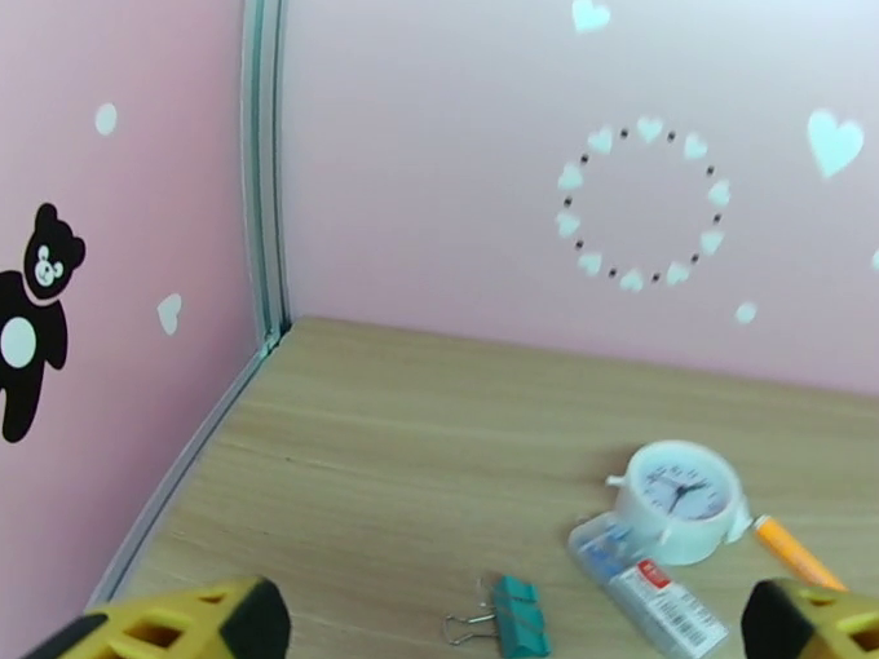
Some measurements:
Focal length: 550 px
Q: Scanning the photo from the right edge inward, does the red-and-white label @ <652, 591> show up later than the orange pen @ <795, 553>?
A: Yes.
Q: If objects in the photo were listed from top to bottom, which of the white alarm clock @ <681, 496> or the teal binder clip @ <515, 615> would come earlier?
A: The white alarm clock.
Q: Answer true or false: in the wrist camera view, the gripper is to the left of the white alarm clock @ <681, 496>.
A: True.
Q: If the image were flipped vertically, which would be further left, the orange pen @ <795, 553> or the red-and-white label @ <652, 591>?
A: The red-and-white label.
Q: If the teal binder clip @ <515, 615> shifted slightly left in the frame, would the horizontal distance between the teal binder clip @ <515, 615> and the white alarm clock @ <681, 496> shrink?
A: No.
